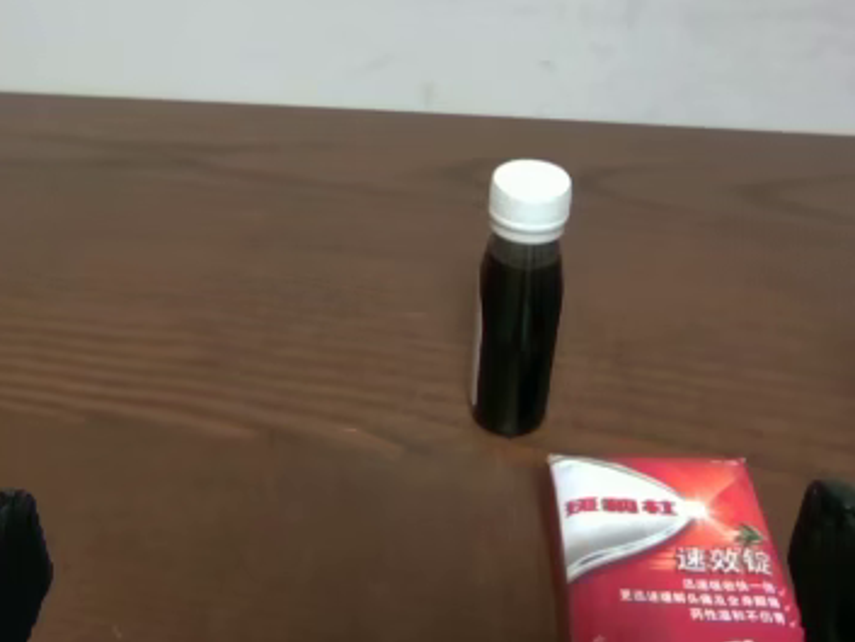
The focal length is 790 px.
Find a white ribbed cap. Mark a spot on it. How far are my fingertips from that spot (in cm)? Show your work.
Where the fingertips would meet: at (392, 524), depth ≈ 9.5 cm
White ribbed cap: at (531, 185), depth ≈ 28.8 cm
Forward = object depth − fingertip depth = 28.8 − 9.5 = 19.3 cm
Right of the fingertips ≈ 4.9 cm
Down from the fingertips ≈ -5.6 cm
Straight-line distance = √(forward² + right² + down²) = √(19.3² + 4.9² + (-5.6)²) = 20.7 cm
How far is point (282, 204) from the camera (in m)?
0.501
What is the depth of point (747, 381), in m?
0.362
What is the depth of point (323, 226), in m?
0.478
